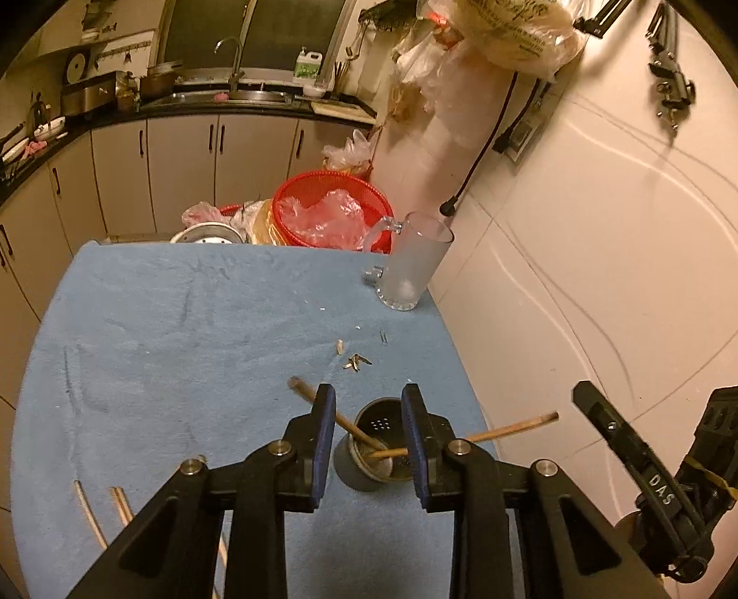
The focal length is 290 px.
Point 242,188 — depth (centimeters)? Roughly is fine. Approx. 128 cm.
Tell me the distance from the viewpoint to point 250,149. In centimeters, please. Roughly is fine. Approx. 114 cm.
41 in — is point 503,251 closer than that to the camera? Yes.
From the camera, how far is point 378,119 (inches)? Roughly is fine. Approx. 44 in.
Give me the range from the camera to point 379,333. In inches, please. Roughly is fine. Approx. 17 in.
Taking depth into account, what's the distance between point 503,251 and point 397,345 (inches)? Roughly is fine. Approx. 11 in.
